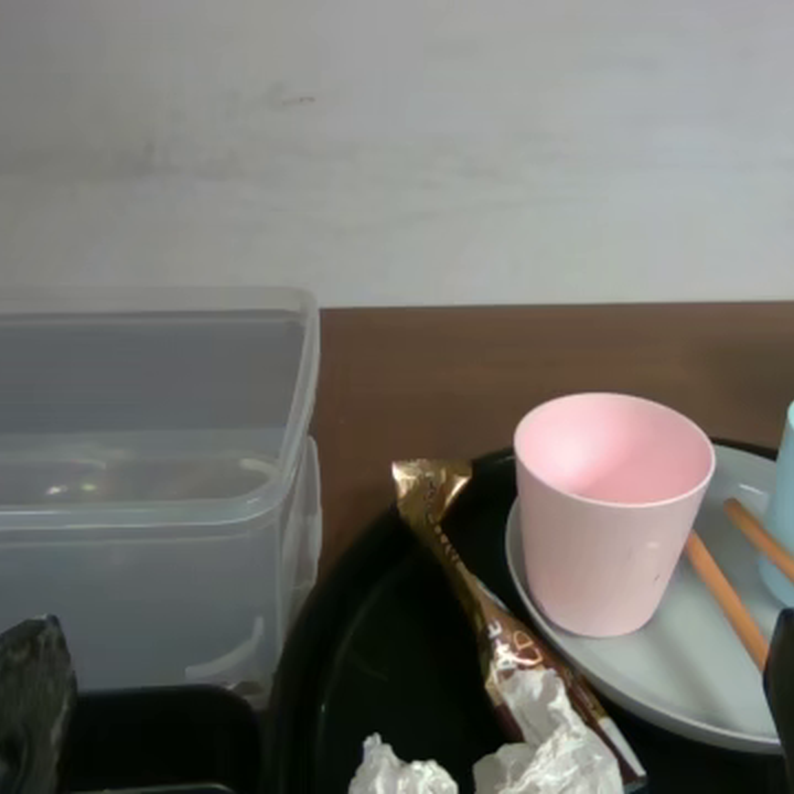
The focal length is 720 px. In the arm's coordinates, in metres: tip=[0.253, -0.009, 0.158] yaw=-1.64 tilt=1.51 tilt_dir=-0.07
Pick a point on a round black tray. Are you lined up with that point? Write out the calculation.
Round black tray: at (376, 673)
Going straight down, the gripper lands: below the picture
Gap right in the picture ≈ -0.016 m
Gap up in the picture ≈ 0.133 m
Picture right, in the arm's axes = (cos(yaw), sin(yaw)) = (cos(-1.64), sin(-1.64)) = (-0.069, -0.998)
Picture up, in the arm's axes = (-sin(yaw), cos(yaw)) = (0.998, -0.069)
Move = gap right * picture right + gap up * picture up = -0.016 * (-0.069, -0.998) + 0.133 * (0.998, -0.069) = (0.134, 0.007) m
Goal = tip + move = (0.253, -0.009) + (0.134, 0.007) = (0.387, -0.002) m
Distance to move = sqrt(0.134^2 + 0.007^2) = 0.134 m
Lined up (within 0.02 m)? 0.134 >= 0.02, so no
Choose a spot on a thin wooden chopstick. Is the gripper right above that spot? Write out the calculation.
Thin wooden chopstick: at (739, 514)
Going straight down, the gripper lands: below the picture
Gap right in the picture ≈ 0.148 m
Gap up in the picture ≈ 0.194 m
Picture right, in the arm's axes = (cos(yaw), sin(yaw)) = (cos(-1.64), sin(-1.64)) = (-0.069, -0.998)
Picture up, in the arm's axes = (-sin(yaw), cos(yaw)) = (0.998, -0.069)
Move = gap right * picture right + gap up * picture up = 0.148 * (-0.069, -0.998) + 0.194 * (0.998, -0.069) = (0.183, -0.161) m
Goal = tip + move = (0.253, -0.009) + (0.183, -0.161) = (0.436, -0.170) m
Distance to move = sqrt(0.183^2 + (-0.161)^2) = 0.244 m
Lined up (within 0.02 m)? 0.244 >= 0.02, so no
